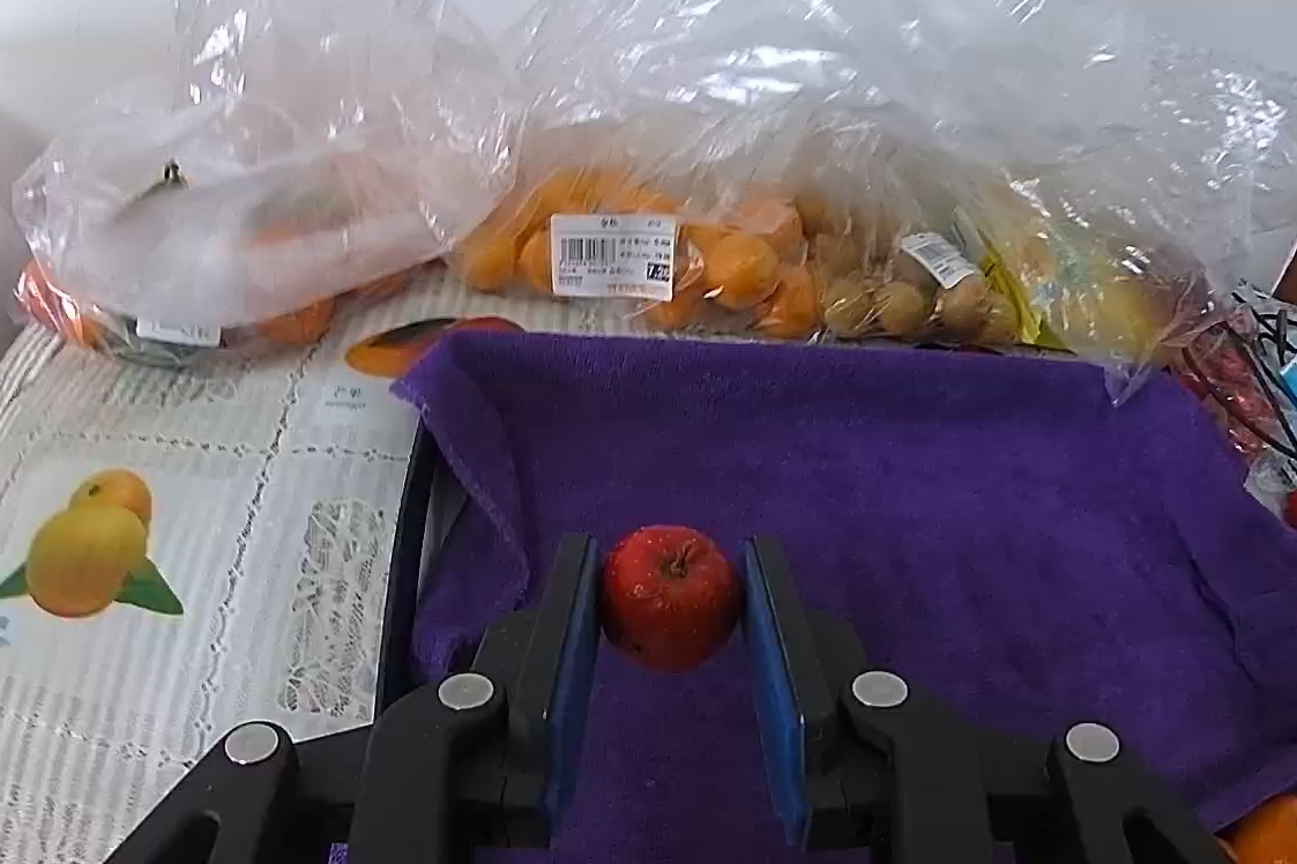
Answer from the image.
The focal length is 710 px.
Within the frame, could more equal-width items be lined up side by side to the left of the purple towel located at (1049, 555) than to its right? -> Yes.
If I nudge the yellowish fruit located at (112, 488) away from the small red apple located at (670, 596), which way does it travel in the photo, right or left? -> Left.
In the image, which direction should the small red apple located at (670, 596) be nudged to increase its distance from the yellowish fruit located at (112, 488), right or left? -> Right.
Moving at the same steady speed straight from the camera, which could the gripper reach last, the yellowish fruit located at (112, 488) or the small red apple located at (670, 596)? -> The yellowish fruit.
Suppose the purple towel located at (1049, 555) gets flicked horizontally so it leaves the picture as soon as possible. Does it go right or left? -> Right.
